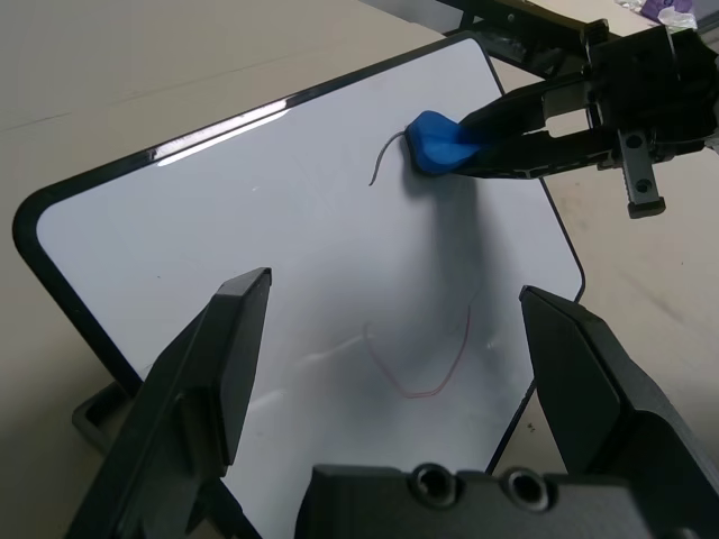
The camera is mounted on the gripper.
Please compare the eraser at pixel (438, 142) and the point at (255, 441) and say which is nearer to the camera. the point at (255, 441)
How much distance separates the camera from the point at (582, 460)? roughly 89 millimeters
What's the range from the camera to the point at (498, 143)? roughly 224 millimeters
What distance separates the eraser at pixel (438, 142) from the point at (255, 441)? roughly 153 millimeters
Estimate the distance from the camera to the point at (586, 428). roughly 89 millimeters
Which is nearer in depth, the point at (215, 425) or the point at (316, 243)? the point at (215, 425)
